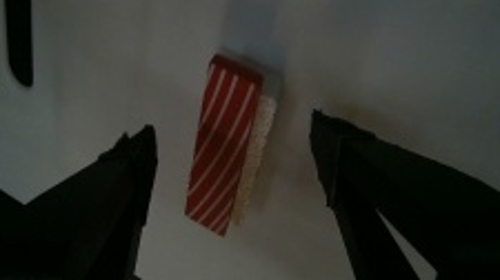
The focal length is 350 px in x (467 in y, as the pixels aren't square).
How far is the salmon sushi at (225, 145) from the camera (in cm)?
19.4
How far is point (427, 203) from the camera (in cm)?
7.9
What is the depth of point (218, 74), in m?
0.18
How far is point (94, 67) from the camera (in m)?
0.24
